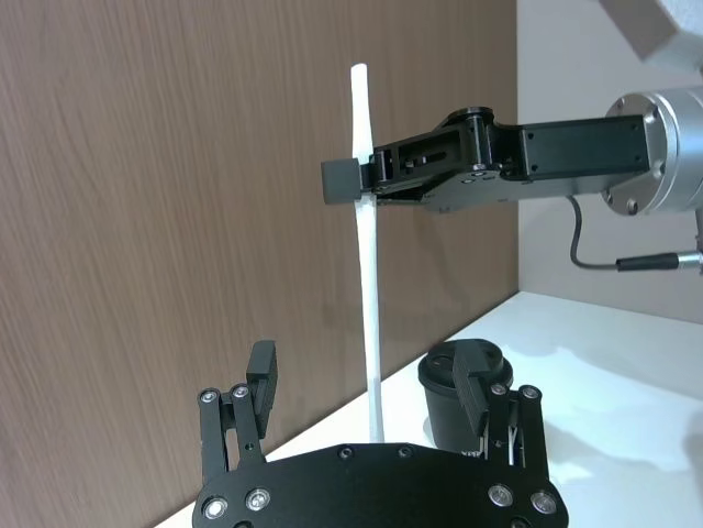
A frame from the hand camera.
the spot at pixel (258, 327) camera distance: 44.5 cm
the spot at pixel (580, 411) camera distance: 49.1 cm
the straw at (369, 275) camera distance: 21.3 cm
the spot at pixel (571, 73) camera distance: 65.6 cm
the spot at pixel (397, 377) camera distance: 59.9 cm
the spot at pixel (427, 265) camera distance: 63.2 cm
